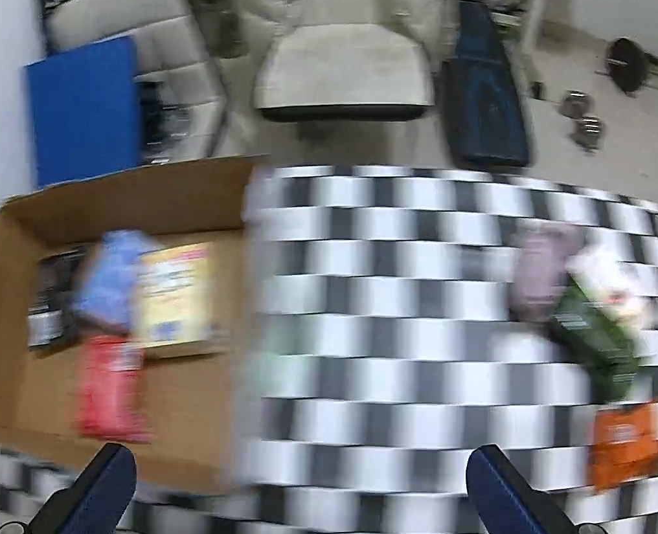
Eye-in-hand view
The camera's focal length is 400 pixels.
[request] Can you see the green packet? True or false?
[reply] true
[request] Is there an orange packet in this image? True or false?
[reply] true
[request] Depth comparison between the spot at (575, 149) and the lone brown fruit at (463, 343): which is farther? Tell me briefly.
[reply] I don't see any lone brown fruit in this image.
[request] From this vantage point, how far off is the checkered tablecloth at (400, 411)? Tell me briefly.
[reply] Around 0.318 m.
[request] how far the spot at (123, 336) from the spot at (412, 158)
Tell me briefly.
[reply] It comes to 1.157 m.
